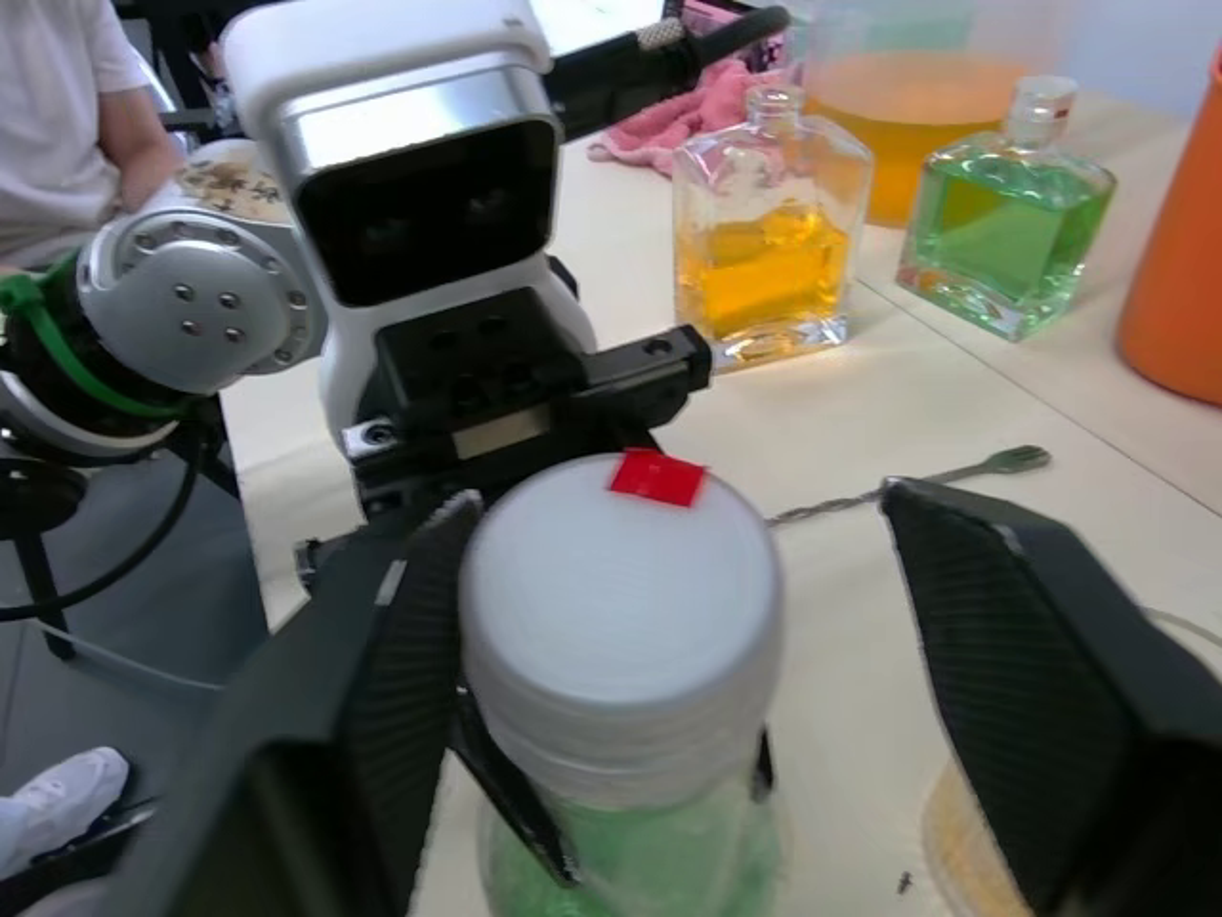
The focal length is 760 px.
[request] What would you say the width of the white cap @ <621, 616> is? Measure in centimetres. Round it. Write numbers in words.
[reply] Four centimetres.
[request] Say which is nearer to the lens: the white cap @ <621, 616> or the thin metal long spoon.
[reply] The white cap.
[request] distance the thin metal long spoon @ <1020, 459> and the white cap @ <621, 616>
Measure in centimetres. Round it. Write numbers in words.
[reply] Thirty-four centimetres.
